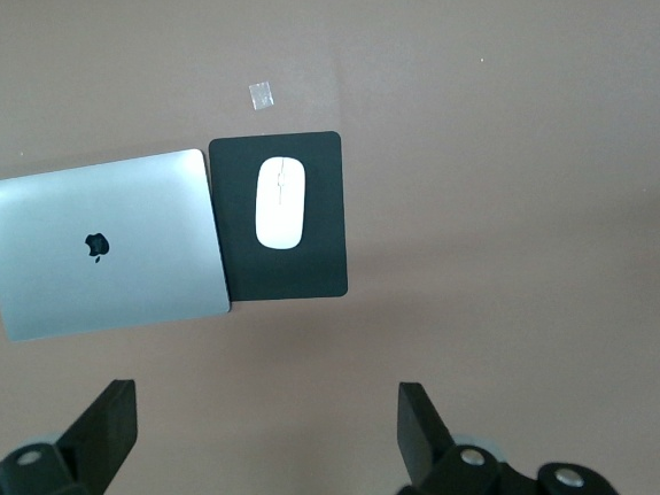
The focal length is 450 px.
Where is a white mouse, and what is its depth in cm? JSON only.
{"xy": [281, 182], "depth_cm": 53.8}
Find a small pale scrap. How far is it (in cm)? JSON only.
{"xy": [261, 92], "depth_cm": 53.6}
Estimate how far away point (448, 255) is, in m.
0.56
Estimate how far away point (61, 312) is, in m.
0.57
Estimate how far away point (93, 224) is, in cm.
55.4
